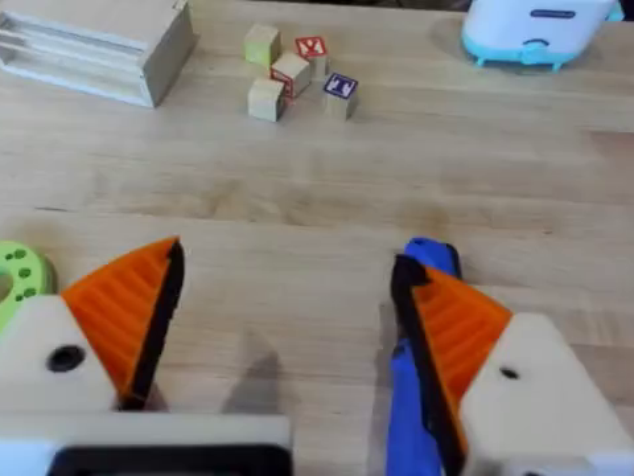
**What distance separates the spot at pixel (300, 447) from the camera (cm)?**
Around 35.4cm.

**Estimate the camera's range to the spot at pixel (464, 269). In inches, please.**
Around 17.0in.

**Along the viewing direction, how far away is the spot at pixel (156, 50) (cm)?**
Around 46.5cm.

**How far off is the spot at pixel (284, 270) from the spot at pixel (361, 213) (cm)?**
Around 9.1cm.

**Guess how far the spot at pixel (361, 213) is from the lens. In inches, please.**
Around 17.7in.

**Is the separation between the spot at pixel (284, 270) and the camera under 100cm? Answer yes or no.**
Yes.

